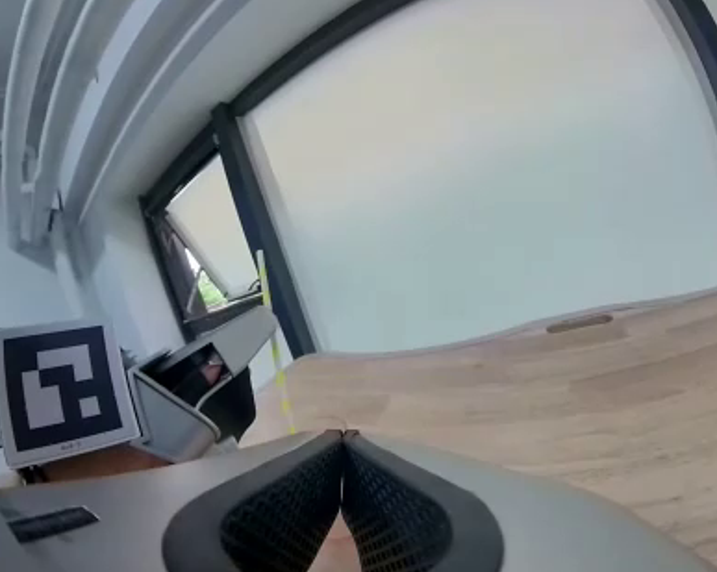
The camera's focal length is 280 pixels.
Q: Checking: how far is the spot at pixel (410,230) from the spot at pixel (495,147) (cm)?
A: 34.9cm
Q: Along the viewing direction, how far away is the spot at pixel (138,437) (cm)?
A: 9.6cm
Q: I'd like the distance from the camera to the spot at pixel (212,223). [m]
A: 1.346m
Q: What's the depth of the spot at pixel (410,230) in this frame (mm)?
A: 861mm
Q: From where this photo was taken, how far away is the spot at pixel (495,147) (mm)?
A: 692mm
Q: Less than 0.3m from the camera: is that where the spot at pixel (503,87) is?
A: no
